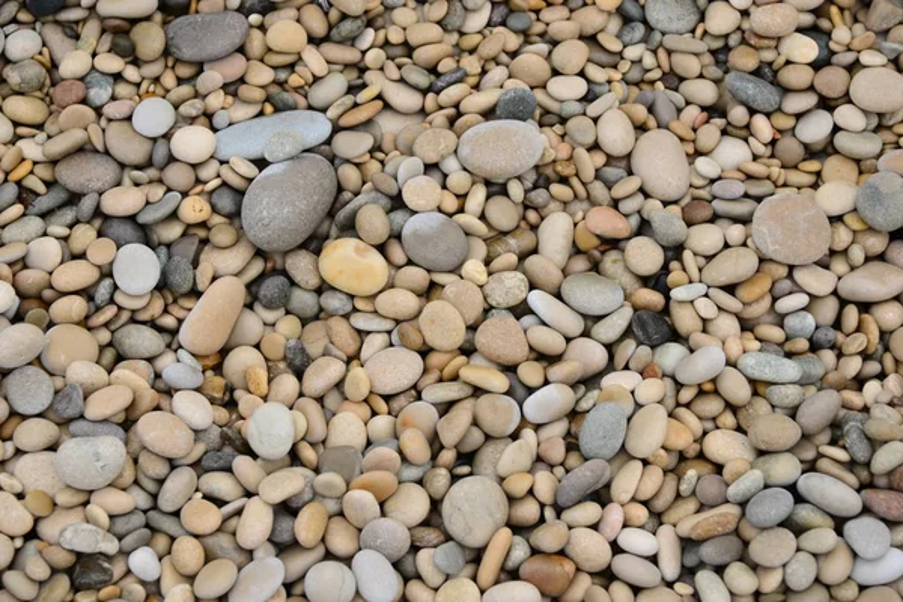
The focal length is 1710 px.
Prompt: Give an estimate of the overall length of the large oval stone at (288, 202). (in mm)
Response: Approximately 69 mm.

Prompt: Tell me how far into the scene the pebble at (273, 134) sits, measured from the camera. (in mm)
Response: That's 1100 mm.

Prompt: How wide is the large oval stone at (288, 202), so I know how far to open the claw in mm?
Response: That'd be about 48 mm.

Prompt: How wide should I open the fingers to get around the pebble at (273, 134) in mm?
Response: About 30 mm, judging by the image.

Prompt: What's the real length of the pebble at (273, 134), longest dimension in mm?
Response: I'd say 75 mm.

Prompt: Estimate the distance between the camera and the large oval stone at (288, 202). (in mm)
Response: About 1068 mm from the camera.

